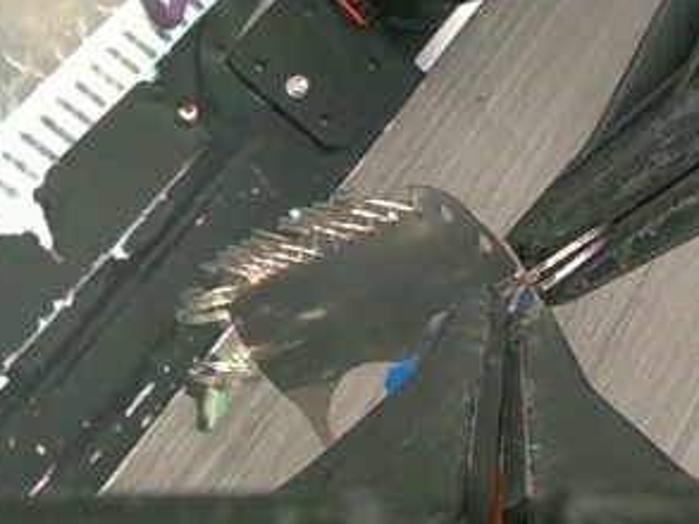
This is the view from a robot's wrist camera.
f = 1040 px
Tell me the distance between the camera and the surface at (280, 458). Measure in mm. Answer in JSON. Answer: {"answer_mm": 477}
What distance separates the surface at (280, 458) from the surface at (509, 91) in mm? Answer in JSON. Answer: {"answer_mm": 221}
distance camera the surface at (130, 251)
Measure in mm. Answer in JSON. Answer: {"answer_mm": 471}
How much distance separates the camera from the surface at (15, 10) in mm? Answer in JSON. Answer: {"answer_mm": 474}
